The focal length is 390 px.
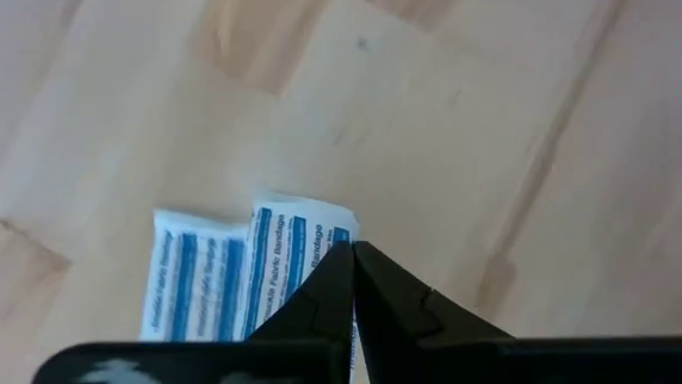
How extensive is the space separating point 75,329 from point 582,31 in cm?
22.5

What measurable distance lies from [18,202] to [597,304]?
0.740 feet

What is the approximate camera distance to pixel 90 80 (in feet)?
0.472

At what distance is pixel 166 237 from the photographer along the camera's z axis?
144 mm

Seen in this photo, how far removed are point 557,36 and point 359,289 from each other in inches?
5.04

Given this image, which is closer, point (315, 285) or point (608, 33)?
point (315, 285)

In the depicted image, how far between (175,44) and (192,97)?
0.070ft

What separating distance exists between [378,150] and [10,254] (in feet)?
0.485

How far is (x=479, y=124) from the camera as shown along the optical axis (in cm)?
14.9

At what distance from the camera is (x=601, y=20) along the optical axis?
5.92 inches

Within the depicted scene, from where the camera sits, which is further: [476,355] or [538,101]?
[538,101]

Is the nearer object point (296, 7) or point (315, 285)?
point (315, 285)

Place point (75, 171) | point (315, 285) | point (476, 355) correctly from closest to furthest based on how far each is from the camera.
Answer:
point (476, 355)
point (315, 285)
point (75, 171)

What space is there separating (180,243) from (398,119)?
9.5 centimetres

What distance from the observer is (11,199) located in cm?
14.3

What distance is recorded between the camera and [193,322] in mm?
144

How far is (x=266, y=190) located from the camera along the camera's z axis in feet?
0.478

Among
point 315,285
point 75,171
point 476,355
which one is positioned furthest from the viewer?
point 75,171

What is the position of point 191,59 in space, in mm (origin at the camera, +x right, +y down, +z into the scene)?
(-57, -51, 145)

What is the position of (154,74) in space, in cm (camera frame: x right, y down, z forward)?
(-7.2, -4.5, 14.5)

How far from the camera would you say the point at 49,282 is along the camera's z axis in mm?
143

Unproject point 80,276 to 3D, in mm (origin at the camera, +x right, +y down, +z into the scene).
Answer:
(-101, 32, 143)

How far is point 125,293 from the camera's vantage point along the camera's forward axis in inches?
5.66
